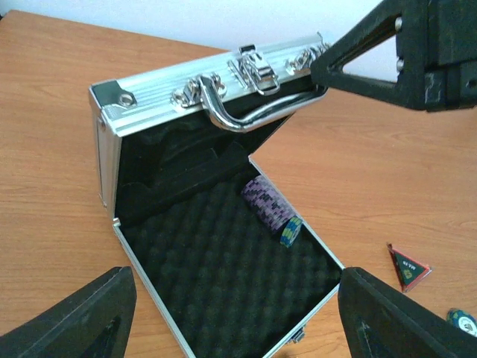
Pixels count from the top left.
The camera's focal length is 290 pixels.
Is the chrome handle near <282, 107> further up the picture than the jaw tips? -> yes
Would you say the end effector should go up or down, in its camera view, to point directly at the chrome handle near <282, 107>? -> up
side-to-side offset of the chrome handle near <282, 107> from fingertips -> right: 1 inch
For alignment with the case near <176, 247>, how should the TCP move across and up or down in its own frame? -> left: 3 inches / down: 6 inches
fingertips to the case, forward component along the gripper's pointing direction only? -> 8 inches
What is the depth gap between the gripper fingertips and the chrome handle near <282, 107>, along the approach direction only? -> 5 inches
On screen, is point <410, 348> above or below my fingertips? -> below
